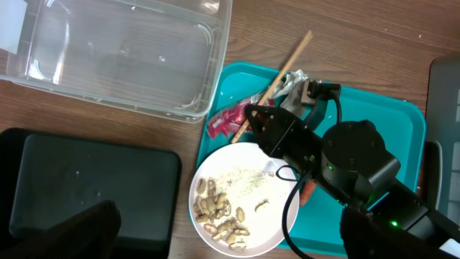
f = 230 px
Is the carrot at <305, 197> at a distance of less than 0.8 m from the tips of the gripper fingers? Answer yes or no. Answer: yes
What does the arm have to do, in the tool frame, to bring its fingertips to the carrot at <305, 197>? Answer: right: 0.133 m, down: 0.215 m, forward: 0.247 m
